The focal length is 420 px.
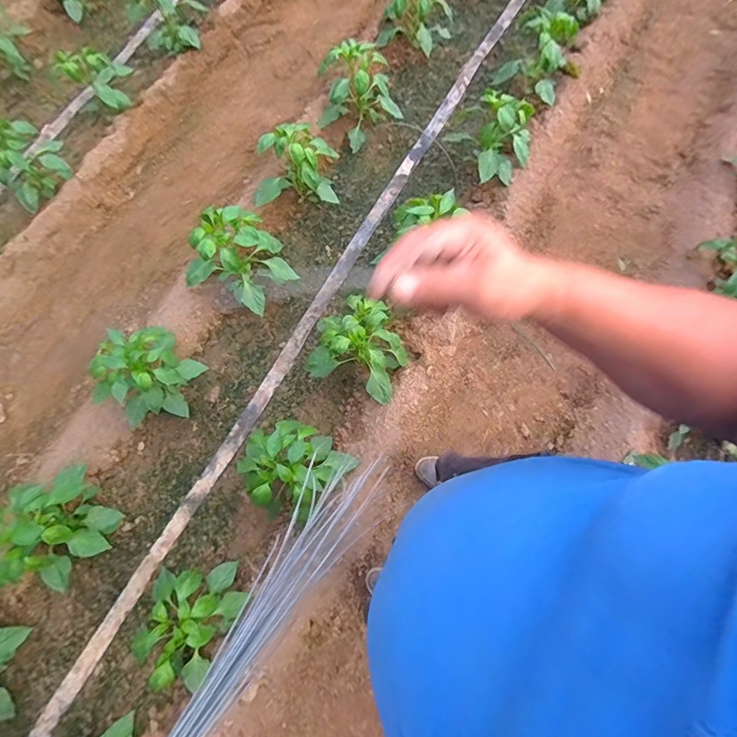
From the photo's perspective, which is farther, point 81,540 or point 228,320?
point 228,320

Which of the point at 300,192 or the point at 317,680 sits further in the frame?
the point at 300,192

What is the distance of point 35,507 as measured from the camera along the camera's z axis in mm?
1139

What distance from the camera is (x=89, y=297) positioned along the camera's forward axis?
1.590 meters

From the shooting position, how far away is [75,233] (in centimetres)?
161.5

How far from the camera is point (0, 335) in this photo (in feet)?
5.058

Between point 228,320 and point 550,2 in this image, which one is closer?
point 228,320

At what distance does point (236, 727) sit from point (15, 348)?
1.459 m

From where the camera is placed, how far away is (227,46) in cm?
182.2

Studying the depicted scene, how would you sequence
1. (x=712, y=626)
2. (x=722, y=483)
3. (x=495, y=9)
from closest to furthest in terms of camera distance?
(x=712, y=626) → (x=722, y=483) → (x=495, y=9)

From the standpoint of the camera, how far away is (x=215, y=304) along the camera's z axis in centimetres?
152.8

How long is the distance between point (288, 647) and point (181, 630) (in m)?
0.314

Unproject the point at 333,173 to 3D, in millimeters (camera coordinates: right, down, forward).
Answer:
(-139, -780, 1683)

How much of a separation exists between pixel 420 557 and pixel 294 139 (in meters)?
1.402

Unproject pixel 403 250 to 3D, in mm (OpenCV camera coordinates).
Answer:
(26, -89, 318)

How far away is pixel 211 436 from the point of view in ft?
4.773

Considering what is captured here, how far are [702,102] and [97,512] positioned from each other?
2.668 meters

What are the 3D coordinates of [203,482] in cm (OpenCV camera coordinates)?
(-55.0, 37.9, 140.5)

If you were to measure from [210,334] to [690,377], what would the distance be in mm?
1447

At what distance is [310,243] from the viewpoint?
5.322 feet

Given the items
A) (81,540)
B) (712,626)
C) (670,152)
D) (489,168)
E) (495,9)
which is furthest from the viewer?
(495,9)

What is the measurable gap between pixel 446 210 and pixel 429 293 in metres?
1.109

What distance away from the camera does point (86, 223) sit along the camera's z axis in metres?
1.627
